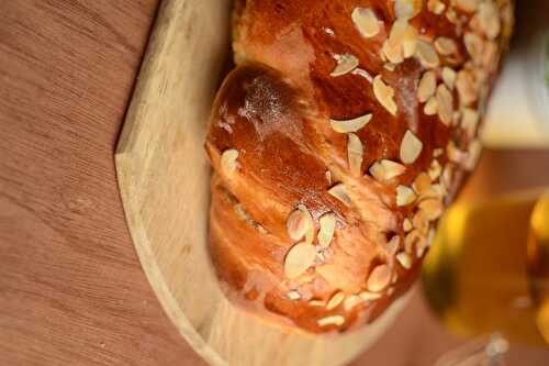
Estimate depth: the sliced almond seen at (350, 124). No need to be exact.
17 in.

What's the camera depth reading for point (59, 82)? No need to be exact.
15 in.

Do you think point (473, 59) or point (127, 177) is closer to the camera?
Point (127, 177).

